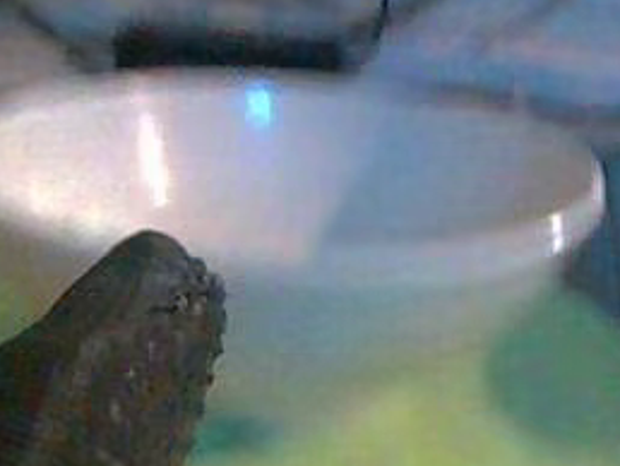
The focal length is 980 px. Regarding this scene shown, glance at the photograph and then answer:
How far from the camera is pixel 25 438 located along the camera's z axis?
6.9cm

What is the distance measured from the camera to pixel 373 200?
30.3cm

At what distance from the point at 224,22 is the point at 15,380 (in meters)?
0.553

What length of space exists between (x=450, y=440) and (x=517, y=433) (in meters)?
0.019

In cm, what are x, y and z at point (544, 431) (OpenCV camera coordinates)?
(6.3, 5.3, 25.6)

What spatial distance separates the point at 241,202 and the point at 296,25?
33.3 cm

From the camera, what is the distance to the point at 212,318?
10.4cm

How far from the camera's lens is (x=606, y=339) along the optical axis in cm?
29.4

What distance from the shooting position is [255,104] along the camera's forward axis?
1.042 ft

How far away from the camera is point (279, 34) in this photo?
0.597 m

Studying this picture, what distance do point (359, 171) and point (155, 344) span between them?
226 millimetres

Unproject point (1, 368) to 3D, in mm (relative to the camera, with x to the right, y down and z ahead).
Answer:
(-23, 10, 78)

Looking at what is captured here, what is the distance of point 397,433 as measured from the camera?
0.255 metres

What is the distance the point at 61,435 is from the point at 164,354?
2.0cm

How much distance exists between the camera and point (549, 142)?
0.274m

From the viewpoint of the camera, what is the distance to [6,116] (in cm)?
26.7

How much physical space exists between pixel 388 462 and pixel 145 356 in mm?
168

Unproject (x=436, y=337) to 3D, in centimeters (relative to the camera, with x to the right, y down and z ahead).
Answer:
(2.8, 2.3, 21.4)
